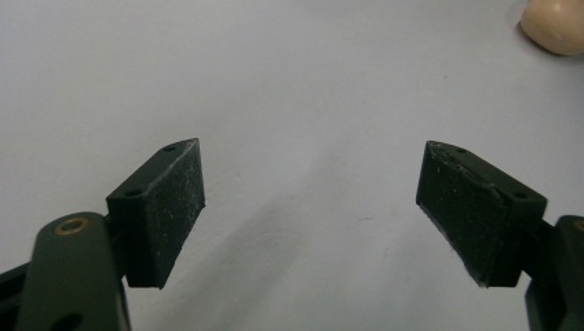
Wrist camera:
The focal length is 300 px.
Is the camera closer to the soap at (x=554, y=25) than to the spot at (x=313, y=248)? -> no
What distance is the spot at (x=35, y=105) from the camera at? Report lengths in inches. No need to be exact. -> 6
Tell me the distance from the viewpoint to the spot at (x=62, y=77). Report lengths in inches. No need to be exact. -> 7
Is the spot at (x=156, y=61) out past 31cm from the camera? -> no
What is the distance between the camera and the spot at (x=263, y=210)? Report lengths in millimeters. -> 141
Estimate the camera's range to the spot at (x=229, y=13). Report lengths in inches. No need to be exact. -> 8
